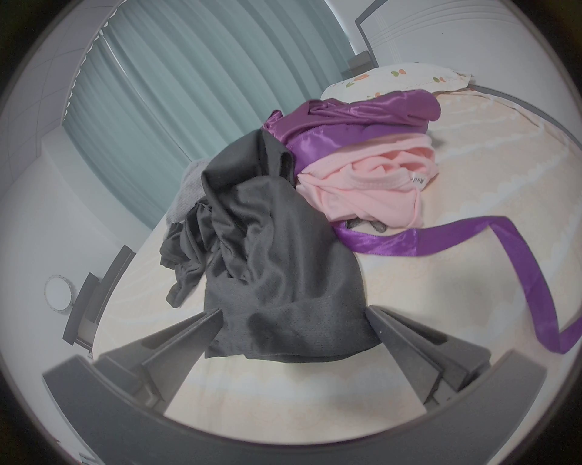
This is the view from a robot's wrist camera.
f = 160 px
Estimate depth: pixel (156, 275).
around 319 millimetres
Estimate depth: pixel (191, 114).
around 1021 millimetres
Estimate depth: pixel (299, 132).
around 160 millimetres
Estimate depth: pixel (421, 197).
around 105 millimetres
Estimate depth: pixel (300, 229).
around 119 millimetres
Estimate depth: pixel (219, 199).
around 177 millimetres
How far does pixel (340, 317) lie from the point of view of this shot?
around 83 millimetres
